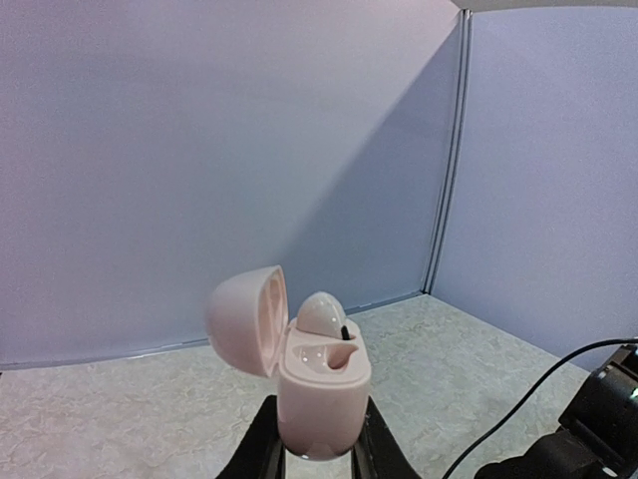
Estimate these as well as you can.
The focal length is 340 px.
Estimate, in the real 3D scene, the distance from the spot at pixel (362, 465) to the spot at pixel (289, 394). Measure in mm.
They're about 31 millimetres apart.

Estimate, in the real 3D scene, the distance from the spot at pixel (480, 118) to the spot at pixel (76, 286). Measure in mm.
They're about 1092 millimetres apart.

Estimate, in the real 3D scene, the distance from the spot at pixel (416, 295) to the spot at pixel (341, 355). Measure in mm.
They're about 1018 millimetres apart.

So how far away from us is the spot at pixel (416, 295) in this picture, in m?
Roughly 1.032 metres from the viewpoint.

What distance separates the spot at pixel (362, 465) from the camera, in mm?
I'd estimate 72 millimetres.

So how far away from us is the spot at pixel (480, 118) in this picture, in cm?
It's 90.1 centimetres away.

